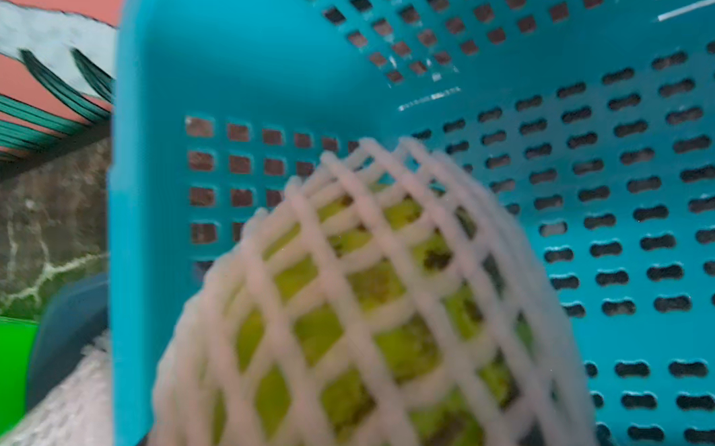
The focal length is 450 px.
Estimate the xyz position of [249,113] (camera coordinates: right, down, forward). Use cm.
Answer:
(-3.9, -3.7, 15.9)

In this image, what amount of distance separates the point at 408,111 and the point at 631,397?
12.5 cm

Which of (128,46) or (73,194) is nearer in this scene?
(128,46)

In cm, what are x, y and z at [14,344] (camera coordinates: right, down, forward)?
(-19.4, 6.2, 26.7)

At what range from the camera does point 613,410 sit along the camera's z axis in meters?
0.154

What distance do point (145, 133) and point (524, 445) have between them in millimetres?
123

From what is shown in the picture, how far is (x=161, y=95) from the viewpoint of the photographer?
139mm

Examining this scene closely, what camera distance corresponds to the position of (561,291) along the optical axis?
162 mm

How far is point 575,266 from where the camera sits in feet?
0.523

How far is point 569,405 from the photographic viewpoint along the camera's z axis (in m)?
0.070

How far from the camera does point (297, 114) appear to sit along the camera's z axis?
0.567 ft

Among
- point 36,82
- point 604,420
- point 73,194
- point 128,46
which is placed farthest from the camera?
point 73,194

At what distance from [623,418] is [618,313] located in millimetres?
30

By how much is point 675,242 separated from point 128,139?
173 millimetres

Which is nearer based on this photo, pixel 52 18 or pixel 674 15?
pixel 674 15

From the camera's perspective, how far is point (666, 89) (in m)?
0.146

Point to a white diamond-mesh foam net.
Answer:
[256, 286]

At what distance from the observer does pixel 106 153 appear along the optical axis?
1.089 feet
